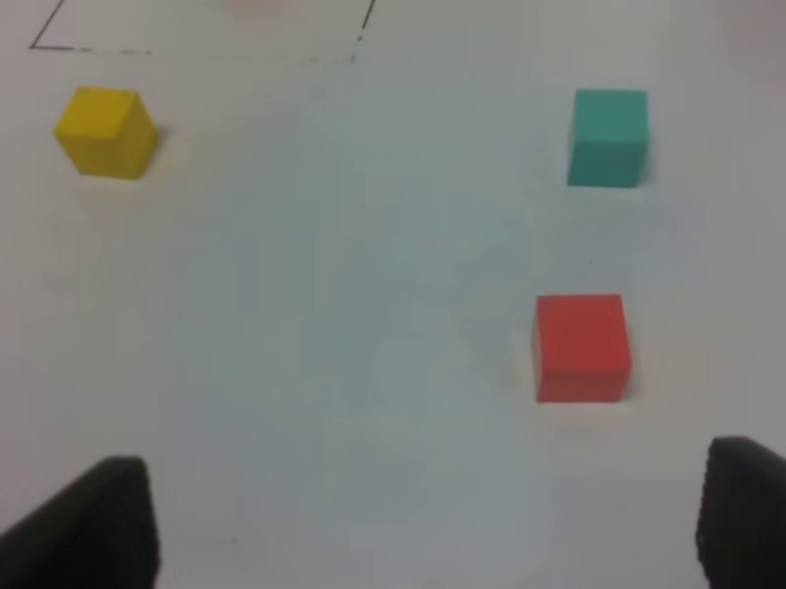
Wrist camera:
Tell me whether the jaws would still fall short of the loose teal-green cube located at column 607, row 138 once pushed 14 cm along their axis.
yes

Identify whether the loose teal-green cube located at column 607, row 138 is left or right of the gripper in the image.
Right, judging by the image.

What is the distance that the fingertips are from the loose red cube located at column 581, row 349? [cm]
Looks like 24.8 cm.

